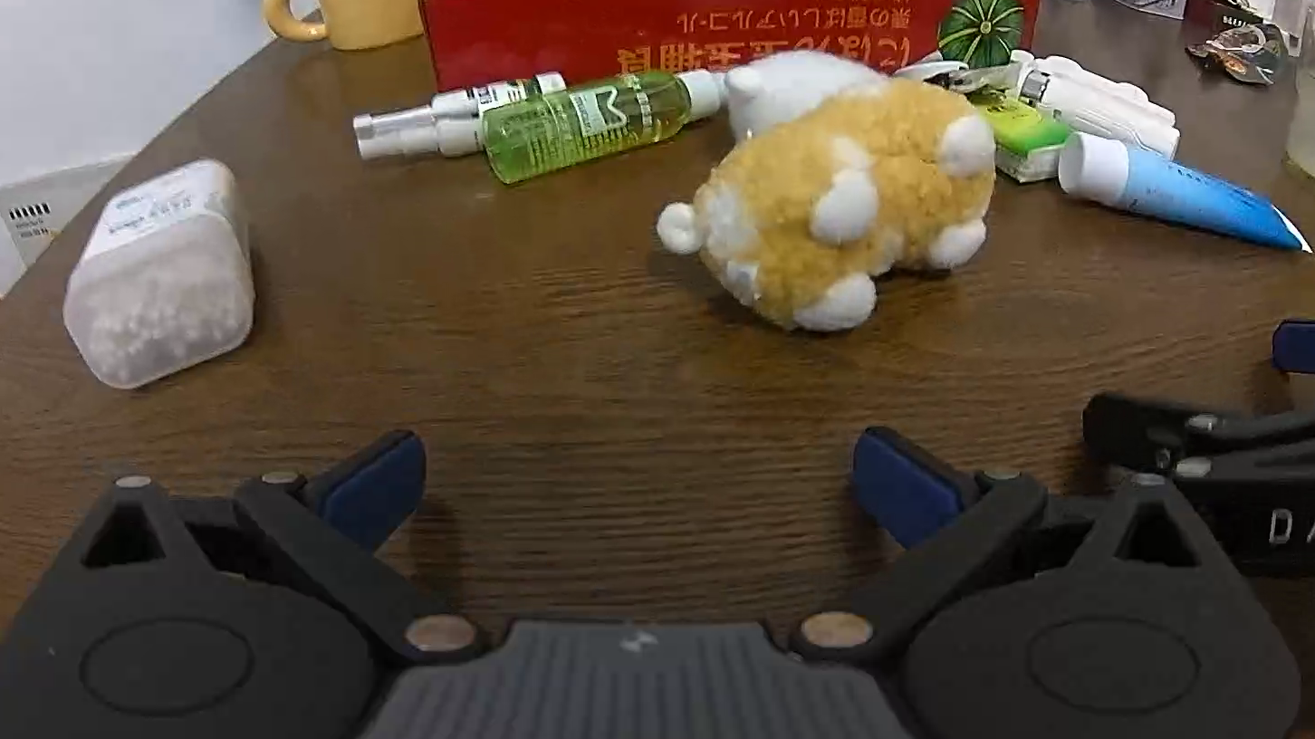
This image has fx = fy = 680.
If the thinner white spray bottle at (450, 117) were picked up and set down at the plush toy, it would have traveled across the image to the right.
toward the red cardboard box at (731, 22), the camera-relative depth direction for the plush toy: farther
In this shot, the vertical image direction of the plush toy with respect to the red cardboard box at (731, 22) is down.
Pushing the thinner white spray bottle at (450, 117) to the plush toy moves it, in depth from the camera, closer
The plush toy, compared to the green spray bottle at (590, 121), appears on the right side in the image.
